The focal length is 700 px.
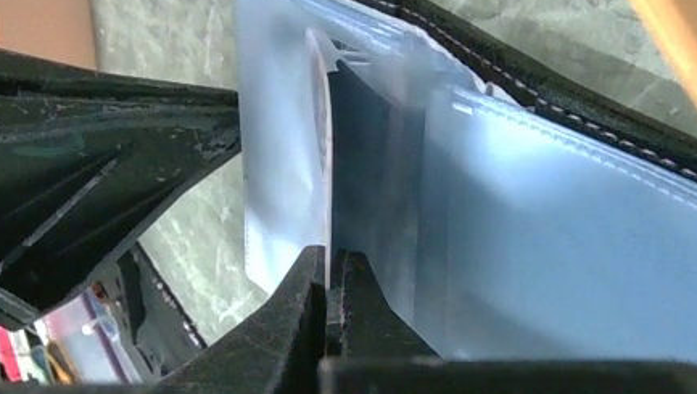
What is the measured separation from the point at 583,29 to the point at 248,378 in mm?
71

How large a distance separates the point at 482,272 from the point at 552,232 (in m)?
0.022

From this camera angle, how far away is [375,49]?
0.137 meters

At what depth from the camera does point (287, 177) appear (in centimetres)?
17.8

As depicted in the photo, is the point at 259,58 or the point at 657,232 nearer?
the point at 657,232

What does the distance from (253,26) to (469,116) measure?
0.066 m

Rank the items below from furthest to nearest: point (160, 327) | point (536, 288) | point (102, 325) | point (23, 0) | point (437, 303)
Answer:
point (102, 325) → point (160, 327) → point (23, 0) → point (437, 303) → point (536, 288)

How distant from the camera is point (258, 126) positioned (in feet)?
0.594

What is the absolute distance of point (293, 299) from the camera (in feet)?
0.373

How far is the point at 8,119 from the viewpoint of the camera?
161mm

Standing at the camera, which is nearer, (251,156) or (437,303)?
(437,303)

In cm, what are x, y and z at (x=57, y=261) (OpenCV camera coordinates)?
(-8.0, 1.8, 19.4)

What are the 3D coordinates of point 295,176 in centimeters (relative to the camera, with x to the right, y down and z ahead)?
(-1.3, -0.5, 17.5)

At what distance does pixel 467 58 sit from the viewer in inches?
4.80

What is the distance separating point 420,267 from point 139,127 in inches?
3.28

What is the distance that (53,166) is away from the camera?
0.587 feet

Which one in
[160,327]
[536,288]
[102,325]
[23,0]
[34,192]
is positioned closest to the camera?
[536,288]

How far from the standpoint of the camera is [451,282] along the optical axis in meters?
0.143

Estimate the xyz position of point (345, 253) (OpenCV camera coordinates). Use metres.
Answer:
(-0.001, 0.012, 0.148)

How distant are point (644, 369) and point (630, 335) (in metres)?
0.077

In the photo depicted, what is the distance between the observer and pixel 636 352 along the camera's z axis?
4.16 inches

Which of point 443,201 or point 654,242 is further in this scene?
point 443,201

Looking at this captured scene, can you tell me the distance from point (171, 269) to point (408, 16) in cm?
24.4
